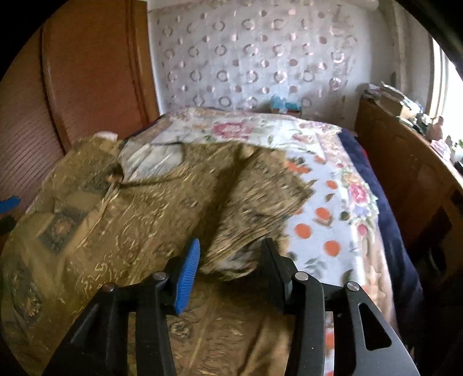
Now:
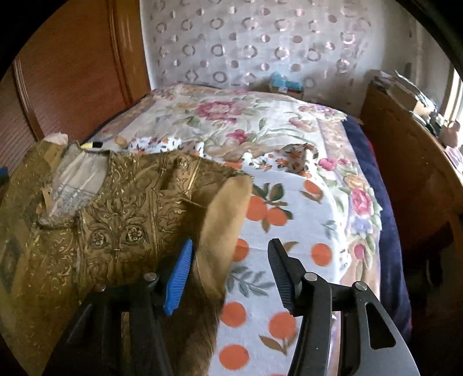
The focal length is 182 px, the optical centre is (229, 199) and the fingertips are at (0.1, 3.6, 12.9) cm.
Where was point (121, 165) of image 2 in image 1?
[196, 148]
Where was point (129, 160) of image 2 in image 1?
[202, 146]
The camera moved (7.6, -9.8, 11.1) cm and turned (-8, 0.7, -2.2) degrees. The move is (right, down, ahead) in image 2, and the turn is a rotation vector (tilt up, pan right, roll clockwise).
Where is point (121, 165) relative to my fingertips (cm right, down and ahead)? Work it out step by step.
In image 1: (196, 148)
Lens distortion: too large to triangulate
Depth by eye ≈ 21.9 cm
Right of the camera ≈ -15.1 cm
Down from the camera ≈ -4.9 cm
Offset = (right, down, depth) − fingertips = (-15.1, -4.9, 21.9) − (0.1, 3.6, 12.9) = (-15.2, -8.5, 9.0) cm
If I closed now, would that point be between the fingertips? no
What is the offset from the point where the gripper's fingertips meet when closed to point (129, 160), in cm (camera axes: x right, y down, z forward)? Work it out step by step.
In image 1: (202, 146)
Lens distortion: too large to triangulate
Depth by eye ≈ 22.5 cm
Right of the camera ≈ -14.2 cm
Down from the camera ≈ -5.6 cm
Offset = (right, down, depth) − fingertips = (-14.2, -5.6, 22.5) − (0.1, 3.6, 12.9) = (-14.3, -9.2, 9.6) cm
If I closed now, would that point be between the fingertips? no
